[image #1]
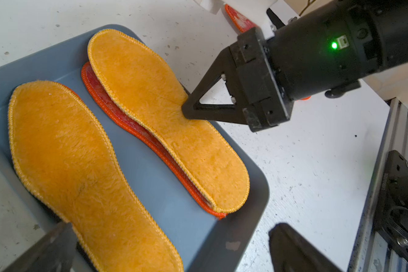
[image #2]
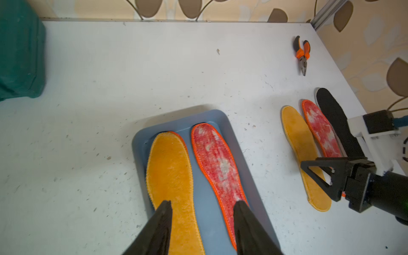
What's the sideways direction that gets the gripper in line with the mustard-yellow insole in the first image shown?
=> left
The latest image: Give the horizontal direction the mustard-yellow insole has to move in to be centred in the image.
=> left
